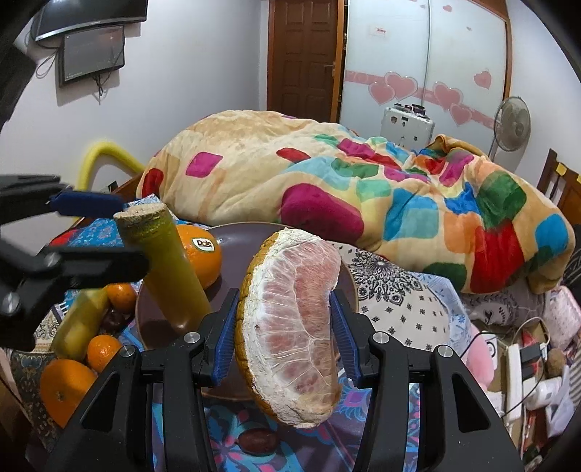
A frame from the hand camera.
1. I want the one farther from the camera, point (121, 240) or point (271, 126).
Point (271, 126)
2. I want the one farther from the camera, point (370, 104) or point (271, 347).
Point (370, 104)
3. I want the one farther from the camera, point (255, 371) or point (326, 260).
Point (326, 260)
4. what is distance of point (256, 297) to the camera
9.7 cm
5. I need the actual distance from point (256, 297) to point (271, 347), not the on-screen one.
2.3 cm
